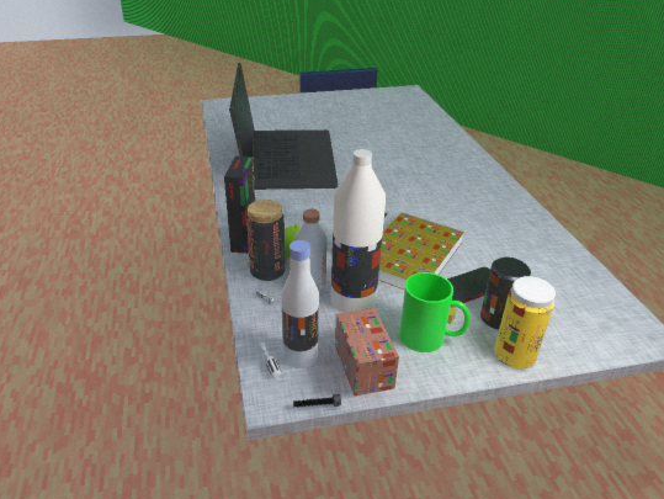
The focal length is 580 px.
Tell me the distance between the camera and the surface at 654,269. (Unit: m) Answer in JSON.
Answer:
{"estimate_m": 2.34}
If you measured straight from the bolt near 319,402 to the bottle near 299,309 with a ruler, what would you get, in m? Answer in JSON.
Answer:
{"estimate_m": 0.15}
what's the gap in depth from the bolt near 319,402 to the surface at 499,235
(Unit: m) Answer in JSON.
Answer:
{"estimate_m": 0.41}
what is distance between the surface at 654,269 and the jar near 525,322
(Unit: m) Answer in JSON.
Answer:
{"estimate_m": 1.73}
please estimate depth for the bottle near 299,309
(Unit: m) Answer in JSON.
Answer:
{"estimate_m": 0.90}
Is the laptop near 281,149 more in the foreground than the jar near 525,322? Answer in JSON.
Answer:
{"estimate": false}
